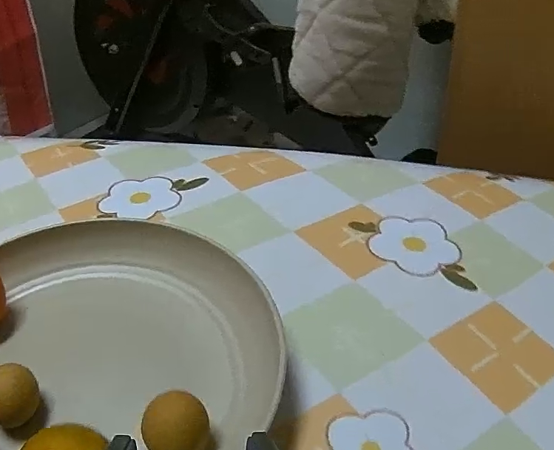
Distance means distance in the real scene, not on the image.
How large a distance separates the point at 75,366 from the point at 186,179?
0.177 metres

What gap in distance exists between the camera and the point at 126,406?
225mm

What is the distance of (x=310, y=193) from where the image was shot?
369 millimetres

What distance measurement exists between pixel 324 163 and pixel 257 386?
0.217m

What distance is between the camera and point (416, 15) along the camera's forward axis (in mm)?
685

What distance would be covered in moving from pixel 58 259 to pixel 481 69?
0.419 meters

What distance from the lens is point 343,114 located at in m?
0.756

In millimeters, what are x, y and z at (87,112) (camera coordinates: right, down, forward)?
(-541, -343, 1537)

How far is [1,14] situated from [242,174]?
86.1cm

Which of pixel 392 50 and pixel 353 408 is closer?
pixel 353 408

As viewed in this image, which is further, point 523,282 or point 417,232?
point 417,232

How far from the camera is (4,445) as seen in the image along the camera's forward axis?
20.4cm

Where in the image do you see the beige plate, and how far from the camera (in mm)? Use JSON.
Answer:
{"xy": [217, 275], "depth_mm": 271}

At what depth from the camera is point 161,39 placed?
1.172 m

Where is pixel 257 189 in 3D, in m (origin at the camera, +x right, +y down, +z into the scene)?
(-0.013, -0.024, 0.374)

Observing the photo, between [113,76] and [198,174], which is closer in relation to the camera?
[198,174]

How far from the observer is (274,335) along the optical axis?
23.2cm

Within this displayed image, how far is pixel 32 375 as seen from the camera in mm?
215
